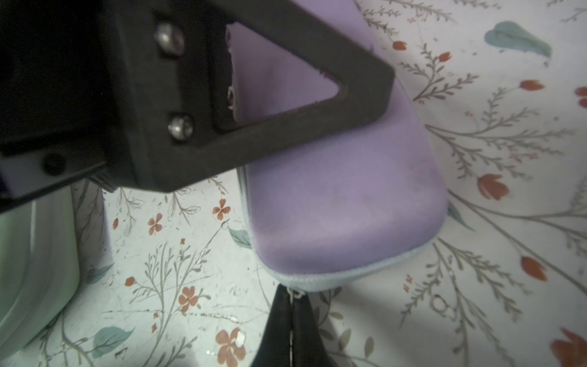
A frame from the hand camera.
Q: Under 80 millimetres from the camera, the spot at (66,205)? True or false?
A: False
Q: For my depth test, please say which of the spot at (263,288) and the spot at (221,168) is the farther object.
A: The spot at (263,288)
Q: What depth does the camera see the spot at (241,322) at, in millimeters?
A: About 104 millimetres
